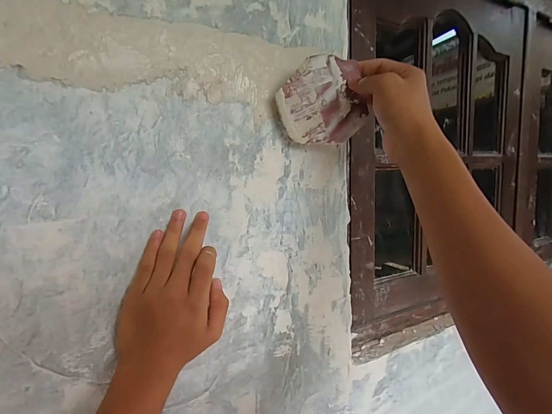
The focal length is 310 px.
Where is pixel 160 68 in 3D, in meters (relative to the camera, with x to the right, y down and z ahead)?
(-0.114, -0.136, 0.300)

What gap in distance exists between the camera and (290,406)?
0.410m

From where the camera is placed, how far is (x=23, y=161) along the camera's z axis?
0.848ft

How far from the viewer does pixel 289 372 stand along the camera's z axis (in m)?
0.406

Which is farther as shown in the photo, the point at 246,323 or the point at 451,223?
the point at 246,323

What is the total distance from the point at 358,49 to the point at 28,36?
15.72 inches

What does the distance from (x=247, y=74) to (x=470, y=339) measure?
33.4cm

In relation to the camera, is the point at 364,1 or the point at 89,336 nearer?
the point at 89,336

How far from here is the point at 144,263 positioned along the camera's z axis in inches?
11.86

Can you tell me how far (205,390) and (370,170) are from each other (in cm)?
38.2

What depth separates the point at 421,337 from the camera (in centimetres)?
54.0

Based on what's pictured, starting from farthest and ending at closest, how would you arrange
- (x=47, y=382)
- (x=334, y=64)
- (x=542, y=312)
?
1. (x=334, y=64)
2. (x=47, y=382)
3. (x=542, y=312)

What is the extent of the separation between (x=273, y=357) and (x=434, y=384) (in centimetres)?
35.8

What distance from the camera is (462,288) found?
0.825ft

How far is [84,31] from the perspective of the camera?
0.883 ft

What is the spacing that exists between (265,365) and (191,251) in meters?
0.193

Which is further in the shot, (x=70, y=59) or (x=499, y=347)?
(x=70, y=59)

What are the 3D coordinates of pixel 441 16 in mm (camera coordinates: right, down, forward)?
(298, -344, 551)

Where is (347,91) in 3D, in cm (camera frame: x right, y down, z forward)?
(8.3, -13.4, 35.6)

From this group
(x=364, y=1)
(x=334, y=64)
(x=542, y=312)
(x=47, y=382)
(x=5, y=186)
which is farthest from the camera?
(x=364, y=1)

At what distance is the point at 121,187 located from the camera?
296mm

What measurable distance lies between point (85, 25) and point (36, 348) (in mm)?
291

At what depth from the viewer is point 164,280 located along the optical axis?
296mm
